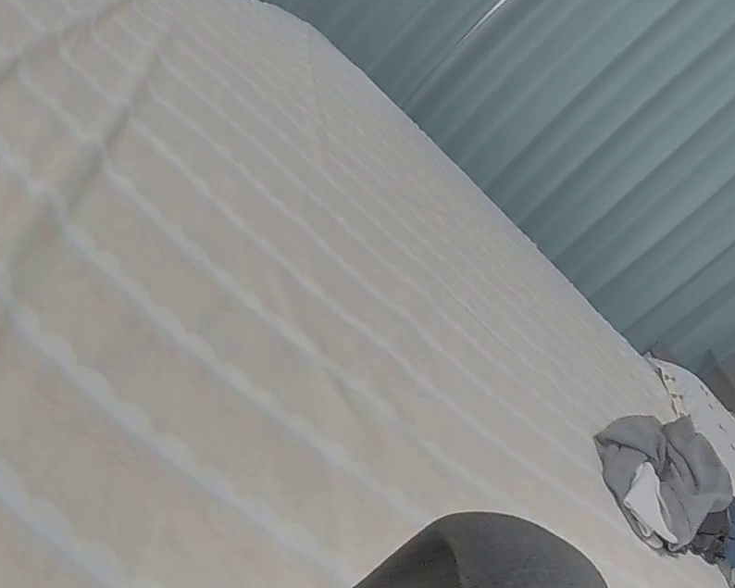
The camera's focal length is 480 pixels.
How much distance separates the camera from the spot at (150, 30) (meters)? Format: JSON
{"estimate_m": 0.616}
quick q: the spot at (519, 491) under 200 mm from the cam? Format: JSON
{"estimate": false}
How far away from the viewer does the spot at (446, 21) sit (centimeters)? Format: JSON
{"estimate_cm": 155.1}
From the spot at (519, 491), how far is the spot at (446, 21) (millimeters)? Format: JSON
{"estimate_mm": 1597}
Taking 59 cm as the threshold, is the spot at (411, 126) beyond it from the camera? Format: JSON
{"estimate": true}
